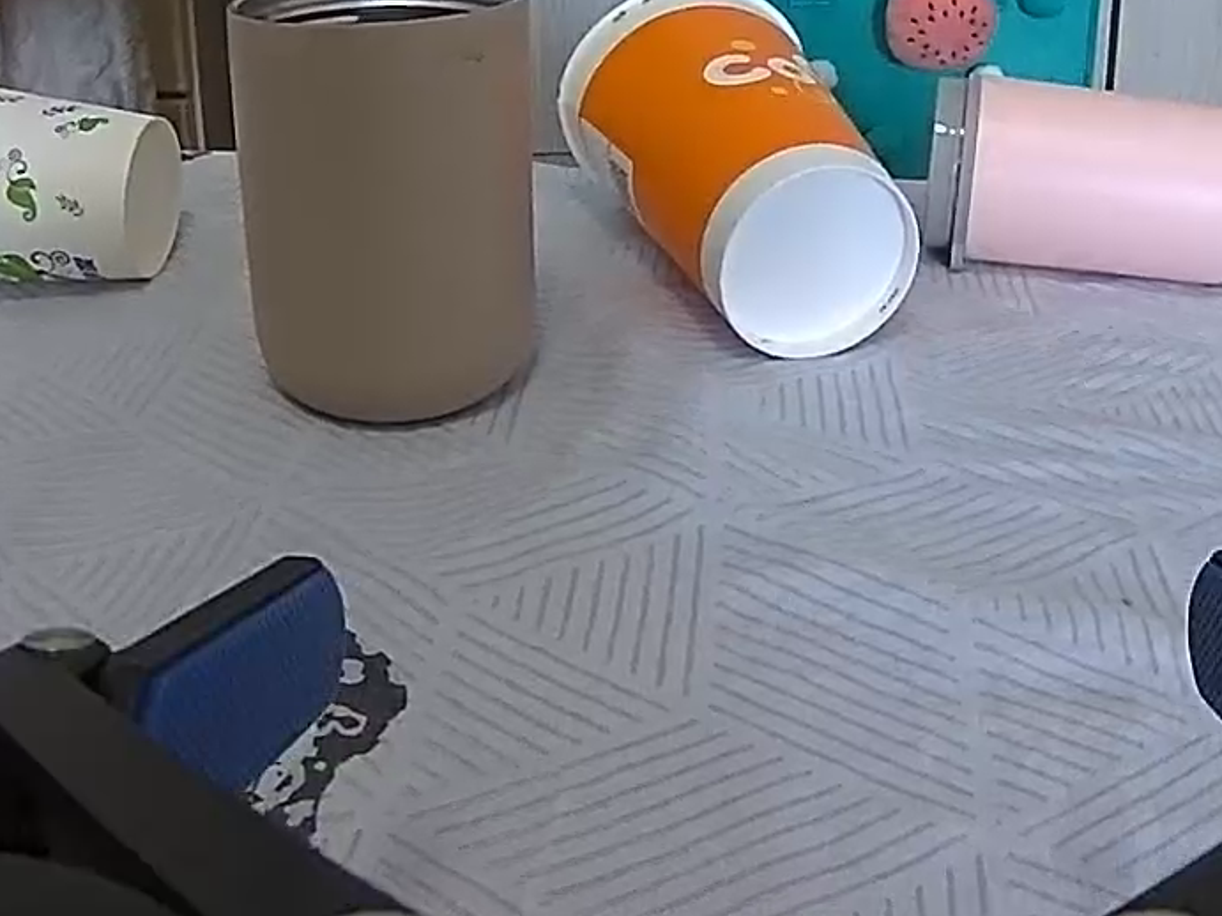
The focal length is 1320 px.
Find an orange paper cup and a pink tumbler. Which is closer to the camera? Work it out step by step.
Orange paper cup: at (740, 170), depth: about 34.8 cm
Pink tumbler: at (1099, 179), depth: about 40.3 cm
Depths: 34.8 < 40.3
Closer to the camera: orange paper cup
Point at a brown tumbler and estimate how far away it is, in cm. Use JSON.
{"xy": [386, 197], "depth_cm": 29.1}
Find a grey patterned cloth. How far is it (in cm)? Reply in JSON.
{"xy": [833, 506], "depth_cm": 29.0}
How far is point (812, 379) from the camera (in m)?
0.349
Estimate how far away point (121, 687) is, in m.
0.085
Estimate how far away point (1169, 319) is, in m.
0.393
